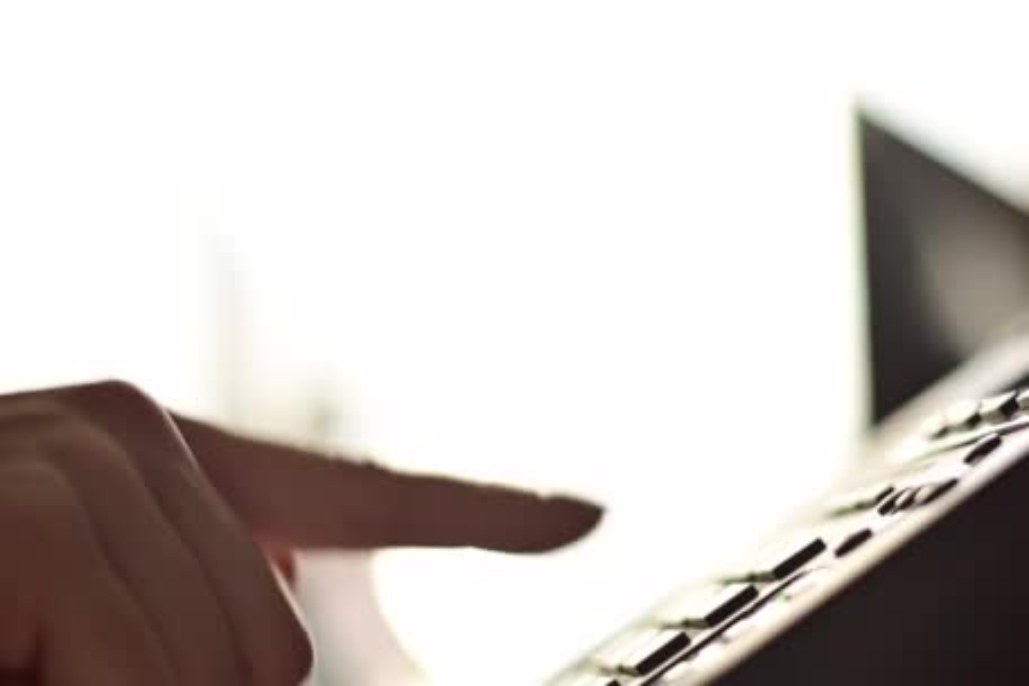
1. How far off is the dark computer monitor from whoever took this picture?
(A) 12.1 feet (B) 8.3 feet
B
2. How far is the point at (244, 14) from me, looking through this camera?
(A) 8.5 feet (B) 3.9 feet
A
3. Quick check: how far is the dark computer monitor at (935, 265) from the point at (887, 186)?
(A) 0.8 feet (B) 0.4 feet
B
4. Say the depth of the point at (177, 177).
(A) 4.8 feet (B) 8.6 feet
B
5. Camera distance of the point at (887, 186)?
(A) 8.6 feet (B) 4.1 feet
A
